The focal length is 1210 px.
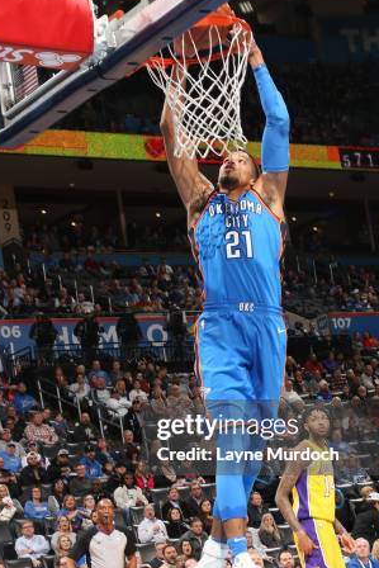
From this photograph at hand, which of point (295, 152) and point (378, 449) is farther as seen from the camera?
point (295, 152)

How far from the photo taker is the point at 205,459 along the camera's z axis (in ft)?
55.6

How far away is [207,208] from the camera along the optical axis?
20.4 feet

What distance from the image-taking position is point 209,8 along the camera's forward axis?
5.57m

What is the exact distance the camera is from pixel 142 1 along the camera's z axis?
6.01m

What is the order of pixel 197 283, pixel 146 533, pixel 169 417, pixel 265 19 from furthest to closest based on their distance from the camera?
pixel 265 19 → pixel 197 283 → pixel 169 417 → pixel 146 533

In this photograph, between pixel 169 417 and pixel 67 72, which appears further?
pixel 169 417

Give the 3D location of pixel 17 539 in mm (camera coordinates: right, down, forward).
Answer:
(-1914, 2835, 13380)

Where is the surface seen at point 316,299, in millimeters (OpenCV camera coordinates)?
(2991, 374, 28485)

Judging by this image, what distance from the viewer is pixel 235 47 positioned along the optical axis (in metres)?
6.24

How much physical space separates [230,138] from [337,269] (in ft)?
82.6

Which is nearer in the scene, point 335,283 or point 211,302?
point 211,302

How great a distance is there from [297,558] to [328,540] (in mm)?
4683

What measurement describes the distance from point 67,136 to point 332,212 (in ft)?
39.8

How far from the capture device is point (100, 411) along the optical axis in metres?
19.4

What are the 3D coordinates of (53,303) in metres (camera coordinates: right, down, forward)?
(-2.72, 0.39, 24.26)

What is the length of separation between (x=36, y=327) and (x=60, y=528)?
9219 mm

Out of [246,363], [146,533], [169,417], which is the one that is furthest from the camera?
[169,417]

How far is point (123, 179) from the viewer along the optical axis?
31.4 metres

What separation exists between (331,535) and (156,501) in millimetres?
6210

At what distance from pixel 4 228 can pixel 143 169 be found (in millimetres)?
3803

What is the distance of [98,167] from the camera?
2988 cm

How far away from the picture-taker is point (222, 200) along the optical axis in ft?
20.4
